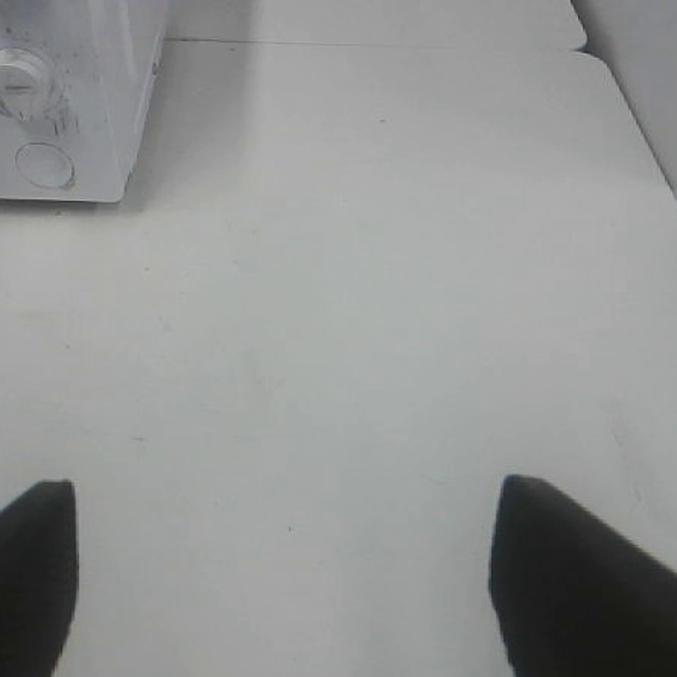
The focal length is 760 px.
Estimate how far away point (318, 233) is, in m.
0.526
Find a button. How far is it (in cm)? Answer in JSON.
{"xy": [44, 166], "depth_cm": 49.3}
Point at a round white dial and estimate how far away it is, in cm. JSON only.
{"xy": [20, 82], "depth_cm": 43.0}
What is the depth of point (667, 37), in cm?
59.1
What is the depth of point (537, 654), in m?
0.105
